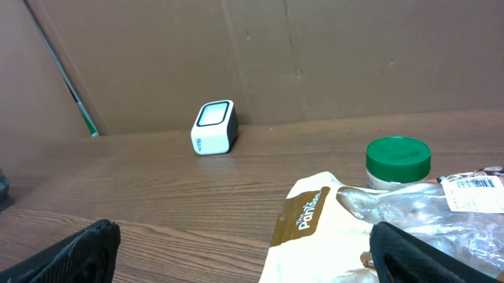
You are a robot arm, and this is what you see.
1. What forward distance along the gripper's pointing direction separates the fingertips from the white label at (475, 192)? Roughly is fine. Say it as you would aloud.
Four inches
2. Which way should I jog the tool to line it up with the white label at (475, 192), left or right?
Right
